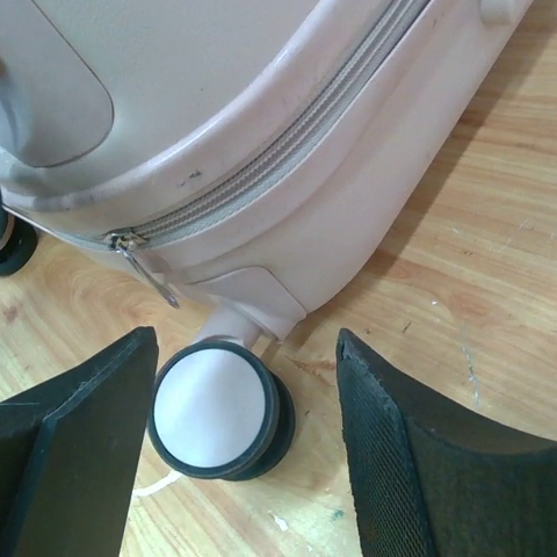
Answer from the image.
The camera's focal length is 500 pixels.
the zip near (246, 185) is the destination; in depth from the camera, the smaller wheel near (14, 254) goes closer
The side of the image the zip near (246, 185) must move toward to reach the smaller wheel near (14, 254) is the left.
